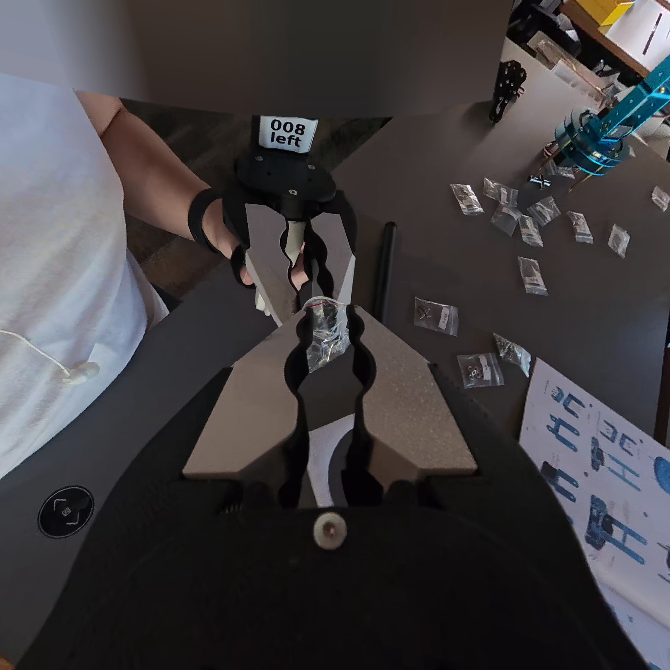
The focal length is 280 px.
Which of the surface at (x=449, y=407) or the surface at (x=58, y=277) is the shorter distance from the camera?
The surface at (x=449, y=407).
How far from the surface at (x=376, y=302) is the surface at (x=136, y=286)? Round it.
Approx. 25 centimetres.
Answer this for the image: the surface at (x=136, y=286) closer to the camera than the surface at (x=537, y=56)? Write 1 for yes and 0 for no.
1
what's the real distance the surface at (x=58, y=277) to the surface at (x=620, y=375)
Round it.
Approx. 65 centimetres.
Roughly how much farther back than the surface at (x=376, y=302) is the surface at (x=620, y=375)? Round it.
Approx. 8 centimetres.
